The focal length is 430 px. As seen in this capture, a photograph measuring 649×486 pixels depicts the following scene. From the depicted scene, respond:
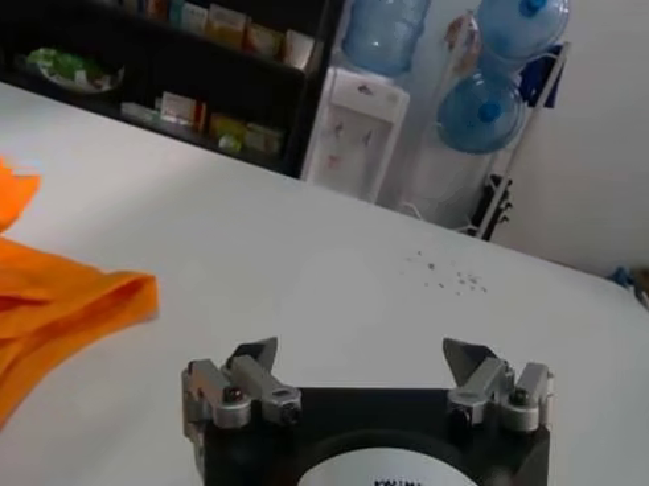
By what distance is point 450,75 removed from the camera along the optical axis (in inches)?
58.49

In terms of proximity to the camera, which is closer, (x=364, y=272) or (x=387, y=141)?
(x=364, y=272)

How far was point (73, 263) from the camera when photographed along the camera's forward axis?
14.13 inches

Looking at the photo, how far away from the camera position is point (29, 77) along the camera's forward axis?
1.758 m

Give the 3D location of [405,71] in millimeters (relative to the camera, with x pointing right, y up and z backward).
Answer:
(290, 613, -1541)

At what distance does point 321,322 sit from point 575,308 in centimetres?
37.1

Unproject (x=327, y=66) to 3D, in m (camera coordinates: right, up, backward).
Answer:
(0.010, 0.628, -1.541)

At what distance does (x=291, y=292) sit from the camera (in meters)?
0.413

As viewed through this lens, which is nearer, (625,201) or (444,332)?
(444,332)

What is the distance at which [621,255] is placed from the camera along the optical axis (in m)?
1.988

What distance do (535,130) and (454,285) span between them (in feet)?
5.200

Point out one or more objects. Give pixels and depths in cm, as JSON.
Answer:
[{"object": "shirt", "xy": [5, 317], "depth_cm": 29.4}]

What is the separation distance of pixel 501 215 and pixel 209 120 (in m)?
1.342

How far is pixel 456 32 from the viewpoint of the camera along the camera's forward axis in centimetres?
142.8

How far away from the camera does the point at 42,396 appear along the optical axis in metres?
0.255

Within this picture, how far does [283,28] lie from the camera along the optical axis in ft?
5.678

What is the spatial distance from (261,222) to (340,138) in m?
1.112

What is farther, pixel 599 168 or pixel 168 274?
pixel 599 168
